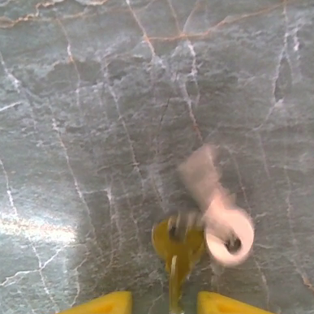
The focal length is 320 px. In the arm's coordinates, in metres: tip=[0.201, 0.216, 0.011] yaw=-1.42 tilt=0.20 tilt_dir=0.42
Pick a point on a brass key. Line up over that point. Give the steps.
Brass key: pixel (174, 255)
Spot straight below the gripper: (166, 306)
Offset right in the picture ≈ 0.003 m
Offset up in the picture ≈ 0.017 m
Picture right, in the arm's axes = (cos(yaw), sin(yaw)) = (cos(-1.42), sin(-1.42)) = (0.150, -0.989)
Picture up, in the arm's axes = (-sin(yaw), cos(yaw)) = (0.989, 0.150)
Move = offset right * picture right + offset up * picture up = 0.003 * (0.150, -0.989) + 0.017 * (0.989, 0.150) = (0.017, 0.000) m
Target = tip + move = (0.201, 0.216) + (0.017, 0.000) = (0.218, 0.216) m
Length of the move = sqrt(0.017^2 + 0.000^2) = 0.017 m
Lined up already (within 0.02 m)? 0.017 < 0.02, so yes
